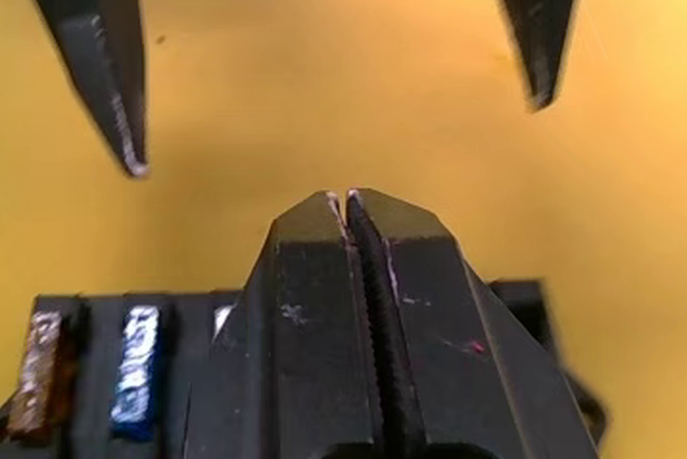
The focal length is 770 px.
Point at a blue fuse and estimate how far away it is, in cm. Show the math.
Location: (137, 390)
Endpoints: (130, 438), (151, 305)
Apparent size = √((151 − 130)² + (438 − 305)²) = 135 px
Real size ≈ 2.1 cm
Depth = focal length × real size / apparent size = 770 × 2.1 / 135 = 12.0 cm
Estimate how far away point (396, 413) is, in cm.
6.3
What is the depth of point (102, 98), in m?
0.14
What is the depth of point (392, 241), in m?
0.08
